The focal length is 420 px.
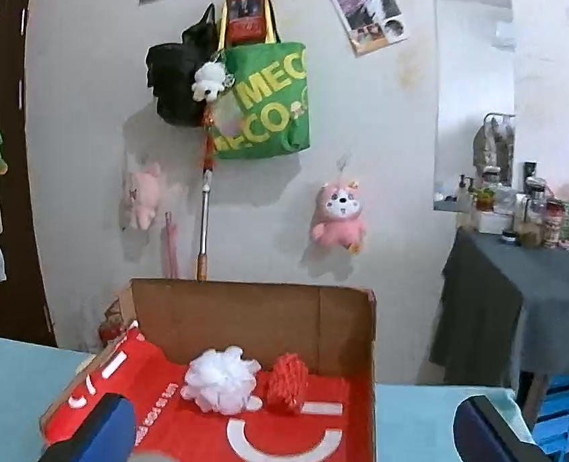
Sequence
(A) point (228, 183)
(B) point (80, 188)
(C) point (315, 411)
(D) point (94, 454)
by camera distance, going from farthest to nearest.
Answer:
(B) point (80, 188) → (A) point (228, 183) → (C) point (315, 411) → (D) point (94, 454)

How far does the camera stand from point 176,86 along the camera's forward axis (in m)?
1.278

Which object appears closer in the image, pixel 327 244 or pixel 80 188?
pixel 327 244

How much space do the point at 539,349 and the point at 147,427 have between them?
31.76 inches

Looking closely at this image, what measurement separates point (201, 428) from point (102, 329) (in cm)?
141.2

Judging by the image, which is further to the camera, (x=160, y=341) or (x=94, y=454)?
(x=160, y=341)

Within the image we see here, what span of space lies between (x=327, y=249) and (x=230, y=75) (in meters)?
0.705

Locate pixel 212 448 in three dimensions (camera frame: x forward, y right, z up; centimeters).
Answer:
(41.9, -8.3, -24.3)

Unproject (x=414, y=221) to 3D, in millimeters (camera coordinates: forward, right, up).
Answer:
(1443, 466, 39)

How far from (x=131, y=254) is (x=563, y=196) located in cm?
174.8

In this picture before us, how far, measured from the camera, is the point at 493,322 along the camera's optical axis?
93.1 centimetres

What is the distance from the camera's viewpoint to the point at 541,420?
1031 mm

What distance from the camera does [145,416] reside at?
473mm

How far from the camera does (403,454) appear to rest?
1.332 ft

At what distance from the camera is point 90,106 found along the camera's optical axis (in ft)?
5.157

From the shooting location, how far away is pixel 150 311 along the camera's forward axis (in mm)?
591

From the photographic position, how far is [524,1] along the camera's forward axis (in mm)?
1185

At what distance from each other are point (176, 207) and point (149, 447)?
49.42 inches

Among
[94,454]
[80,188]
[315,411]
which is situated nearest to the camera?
[94,454]

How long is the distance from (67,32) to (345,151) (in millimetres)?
1324

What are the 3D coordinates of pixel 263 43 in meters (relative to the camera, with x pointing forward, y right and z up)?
(1.231, -0.066, 0.600)

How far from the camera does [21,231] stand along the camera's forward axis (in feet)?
5.418

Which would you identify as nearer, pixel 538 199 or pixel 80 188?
pixel 538 199
